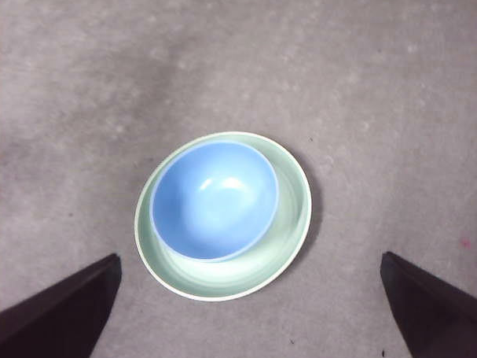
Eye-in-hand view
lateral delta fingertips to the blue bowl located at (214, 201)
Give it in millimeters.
44 millimeters left.
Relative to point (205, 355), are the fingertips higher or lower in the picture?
Higher.
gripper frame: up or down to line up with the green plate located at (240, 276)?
Down.
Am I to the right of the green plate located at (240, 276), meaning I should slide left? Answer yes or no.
Yes.
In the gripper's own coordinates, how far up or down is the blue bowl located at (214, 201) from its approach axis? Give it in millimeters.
107 millimeters down.
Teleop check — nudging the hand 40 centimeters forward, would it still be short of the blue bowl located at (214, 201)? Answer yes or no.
No.
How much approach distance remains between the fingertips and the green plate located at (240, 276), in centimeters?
Approximately 20.8 centimeters.
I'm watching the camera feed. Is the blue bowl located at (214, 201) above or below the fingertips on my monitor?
Above.
